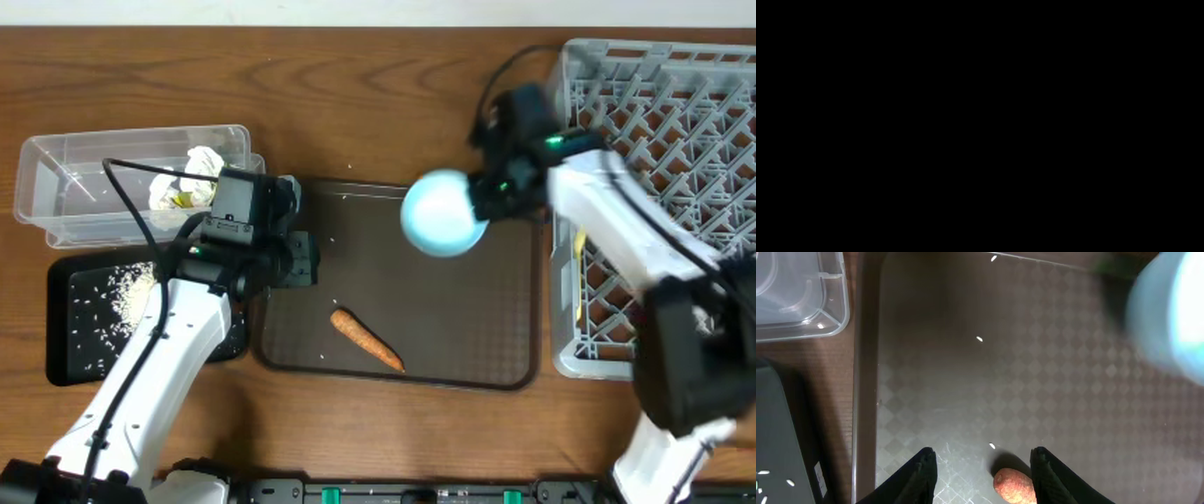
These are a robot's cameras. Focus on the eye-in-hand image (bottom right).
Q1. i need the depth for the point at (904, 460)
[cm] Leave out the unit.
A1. 19.0

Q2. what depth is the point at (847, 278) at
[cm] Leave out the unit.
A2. 17.8

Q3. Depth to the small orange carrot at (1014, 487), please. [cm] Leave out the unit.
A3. 19.6

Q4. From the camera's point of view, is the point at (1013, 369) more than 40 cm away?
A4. no

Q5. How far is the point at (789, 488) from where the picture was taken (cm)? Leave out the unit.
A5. 16.9

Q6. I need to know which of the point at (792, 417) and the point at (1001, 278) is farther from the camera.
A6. point at (1001, 278)

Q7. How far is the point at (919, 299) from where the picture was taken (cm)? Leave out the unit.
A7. 18.9

